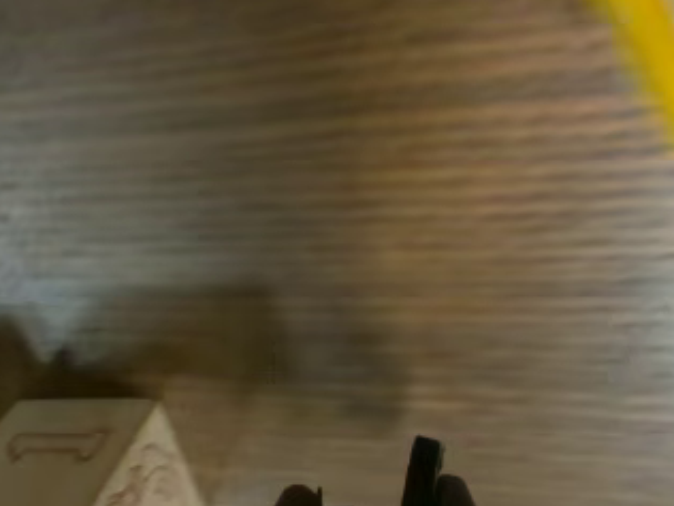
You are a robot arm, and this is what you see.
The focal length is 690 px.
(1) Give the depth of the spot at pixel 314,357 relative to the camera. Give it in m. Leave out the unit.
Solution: 0.105
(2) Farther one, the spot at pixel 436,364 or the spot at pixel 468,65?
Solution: spot at pixel 436,364
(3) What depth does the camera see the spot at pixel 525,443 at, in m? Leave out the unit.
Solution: 0.105
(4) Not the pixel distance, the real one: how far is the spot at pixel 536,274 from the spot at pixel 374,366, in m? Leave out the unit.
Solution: 0.028
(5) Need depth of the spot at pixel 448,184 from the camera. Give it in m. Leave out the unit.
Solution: 0.087
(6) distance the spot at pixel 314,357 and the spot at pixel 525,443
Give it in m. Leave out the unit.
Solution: 0.035
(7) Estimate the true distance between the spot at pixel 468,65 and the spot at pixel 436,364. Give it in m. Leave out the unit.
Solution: 0.043
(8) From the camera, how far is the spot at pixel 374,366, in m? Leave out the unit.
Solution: 0.104
